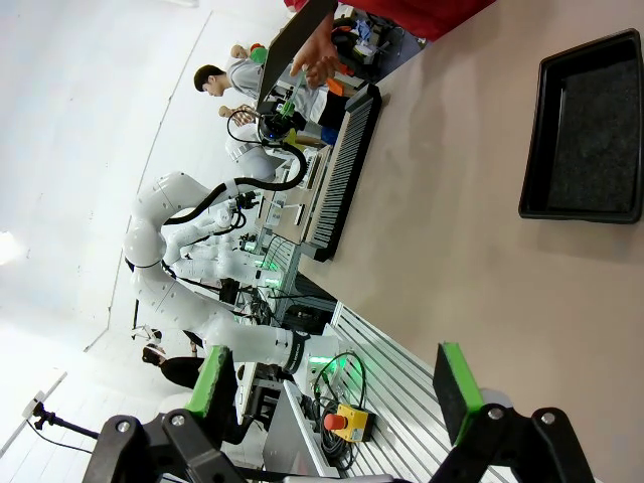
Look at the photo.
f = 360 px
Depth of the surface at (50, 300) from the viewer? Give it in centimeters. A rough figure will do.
434 cm

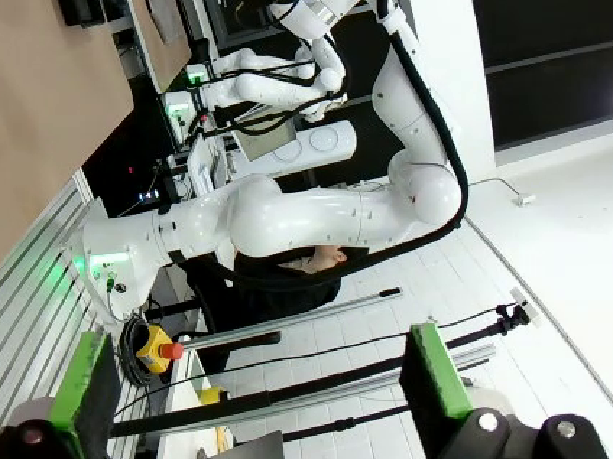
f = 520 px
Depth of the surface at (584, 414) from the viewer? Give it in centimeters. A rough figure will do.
247 cm

